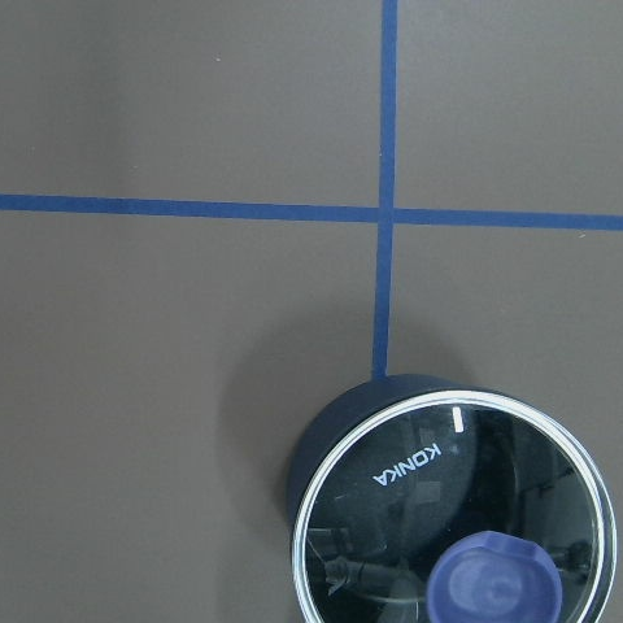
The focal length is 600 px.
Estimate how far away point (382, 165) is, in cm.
40.0
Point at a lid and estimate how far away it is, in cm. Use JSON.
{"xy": [457, 506], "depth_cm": 40.9}
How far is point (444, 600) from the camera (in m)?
0.28
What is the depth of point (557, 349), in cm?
41.2
